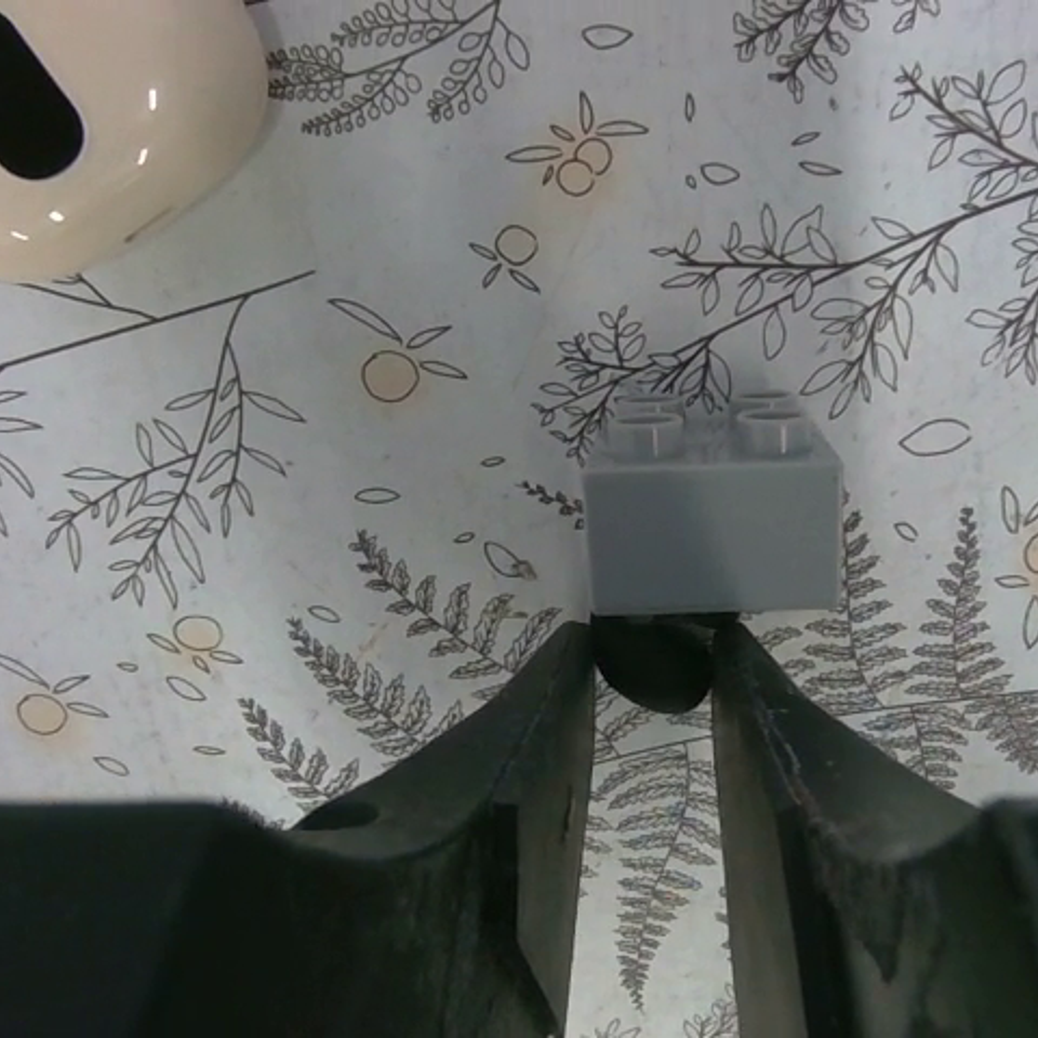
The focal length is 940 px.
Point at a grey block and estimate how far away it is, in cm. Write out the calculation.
Pixel: (708, 485)
Endpoints: (585, 506), (842, 498)
Apparent span = √((842 - 585)² + (506 - 498)²) = 257 px
Physical span ≈ 3.1 cm
Distance from the camera = focal length × physical span / apparent span = 940 × 3.1 / 257 = 11.3 cm
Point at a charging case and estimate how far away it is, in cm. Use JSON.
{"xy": [40, 120], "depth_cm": 11.1}
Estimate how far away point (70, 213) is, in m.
0.116
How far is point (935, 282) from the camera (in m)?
0.135
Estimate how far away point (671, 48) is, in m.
0.127
